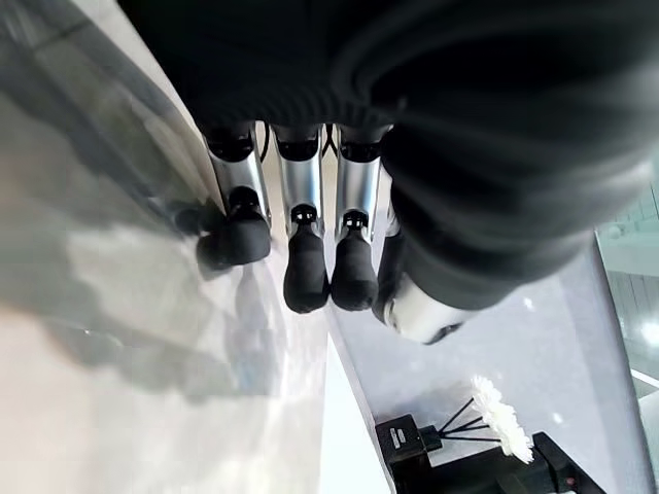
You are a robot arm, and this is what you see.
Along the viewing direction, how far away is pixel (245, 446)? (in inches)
4.3
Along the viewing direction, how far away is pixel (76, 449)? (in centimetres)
5.5
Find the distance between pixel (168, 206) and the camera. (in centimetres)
10.4
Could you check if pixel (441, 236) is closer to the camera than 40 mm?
no
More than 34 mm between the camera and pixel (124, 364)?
yes
